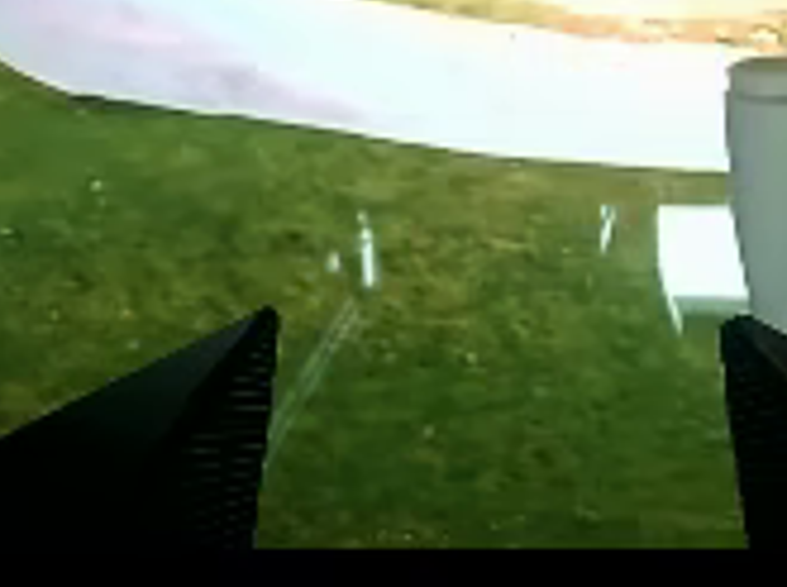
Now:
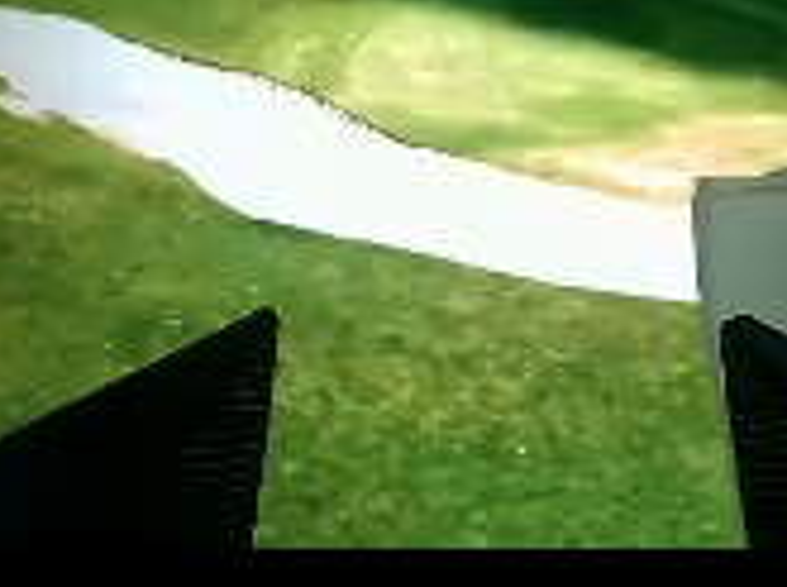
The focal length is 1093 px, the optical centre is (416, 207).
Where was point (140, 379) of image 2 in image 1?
on the gripper
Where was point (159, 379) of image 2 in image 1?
on the gripper
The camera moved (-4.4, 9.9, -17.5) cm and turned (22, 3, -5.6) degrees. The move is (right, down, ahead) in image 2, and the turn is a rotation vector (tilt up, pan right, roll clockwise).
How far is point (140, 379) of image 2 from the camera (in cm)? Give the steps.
In image 1: it moves with the camera, so can't triangulate
Depth by eye ~ 14.6 cm
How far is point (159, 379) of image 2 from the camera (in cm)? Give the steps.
In image 1: it moves with the camera, so can't triangulate
Depth by eye ~ 14.7 cm
